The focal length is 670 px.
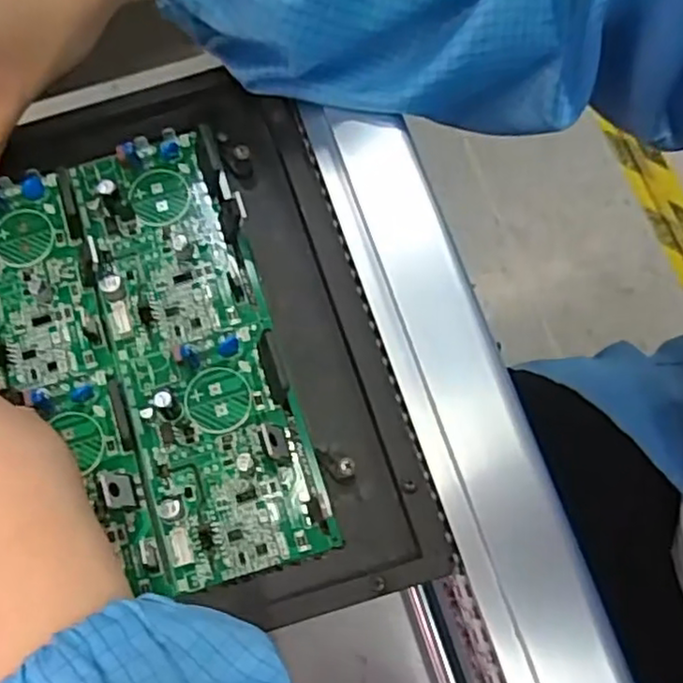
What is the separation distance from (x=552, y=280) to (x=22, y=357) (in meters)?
1.008

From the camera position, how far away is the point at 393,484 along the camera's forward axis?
0.286 m

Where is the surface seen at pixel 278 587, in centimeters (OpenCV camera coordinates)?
(-2.7, 10.6, 26.9)

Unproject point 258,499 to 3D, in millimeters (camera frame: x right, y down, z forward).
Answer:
(-37, 71, 282)

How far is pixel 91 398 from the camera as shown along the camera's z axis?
0.975 feet

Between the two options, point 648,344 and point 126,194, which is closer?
point 126,194

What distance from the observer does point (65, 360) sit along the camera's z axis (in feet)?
0.996

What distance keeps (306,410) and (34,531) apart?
15.2 centimetres

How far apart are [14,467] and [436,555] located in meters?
0.168

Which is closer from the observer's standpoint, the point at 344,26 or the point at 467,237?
the point at 344,26

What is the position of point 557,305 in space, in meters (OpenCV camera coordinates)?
(0.350, -0.046, 1.160)

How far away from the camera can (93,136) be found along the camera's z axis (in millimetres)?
346

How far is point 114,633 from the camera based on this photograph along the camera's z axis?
141 millimetres

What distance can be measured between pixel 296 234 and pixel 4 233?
14.4 cm

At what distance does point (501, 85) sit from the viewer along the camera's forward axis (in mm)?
359

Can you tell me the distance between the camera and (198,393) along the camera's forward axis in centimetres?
30.0

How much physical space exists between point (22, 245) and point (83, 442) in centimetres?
10.7

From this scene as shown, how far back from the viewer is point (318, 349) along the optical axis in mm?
308

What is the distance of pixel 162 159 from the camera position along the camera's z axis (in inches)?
13.61

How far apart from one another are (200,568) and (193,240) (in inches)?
6.14
